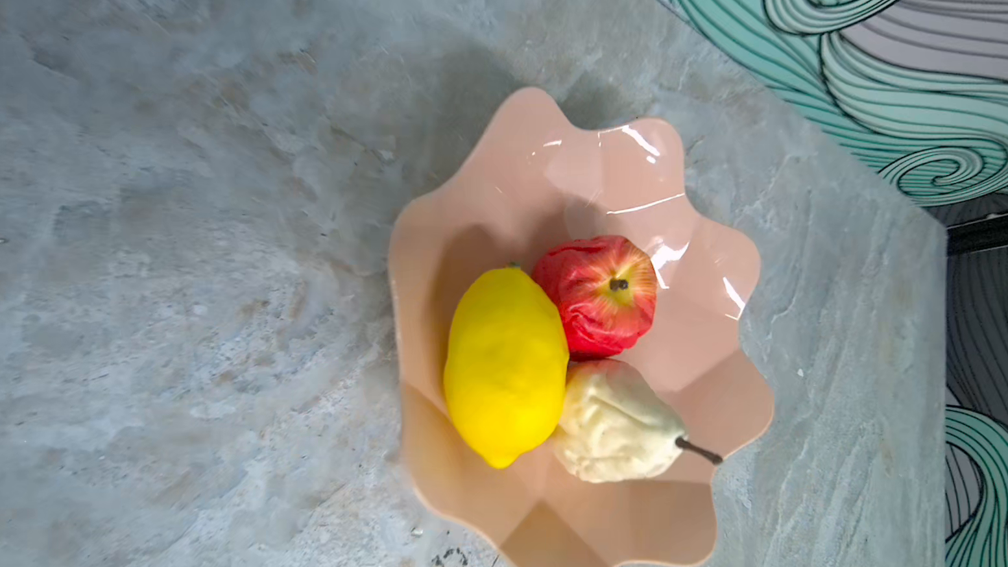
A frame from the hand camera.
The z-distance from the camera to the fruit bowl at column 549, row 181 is 25.8 cm.
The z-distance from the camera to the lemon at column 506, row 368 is 18.9 cm.
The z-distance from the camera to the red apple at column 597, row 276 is 22.7 cm.
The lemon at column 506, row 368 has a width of 5.4 cm.
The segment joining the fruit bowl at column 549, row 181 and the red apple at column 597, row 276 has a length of 6.9 cm.
